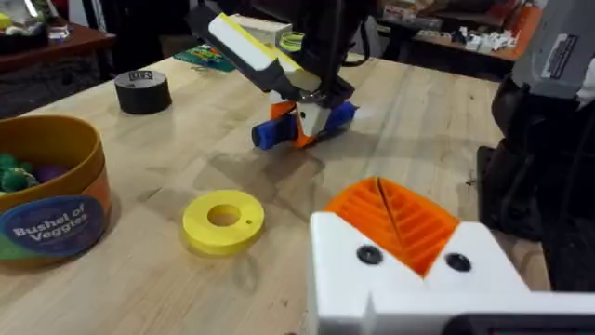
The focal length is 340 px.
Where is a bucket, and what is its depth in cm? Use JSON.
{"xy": [51, 201], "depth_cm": 27.9}
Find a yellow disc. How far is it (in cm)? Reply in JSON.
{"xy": [223, 221], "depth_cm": 38.4}
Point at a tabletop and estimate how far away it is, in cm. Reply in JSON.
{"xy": [139, 278], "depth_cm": 31.9}
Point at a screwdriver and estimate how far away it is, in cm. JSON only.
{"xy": [278, 130], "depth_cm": 48.4}
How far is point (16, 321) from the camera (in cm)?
27.7
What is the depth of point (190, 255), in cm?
34.6
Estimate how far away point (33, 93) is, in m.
2.514
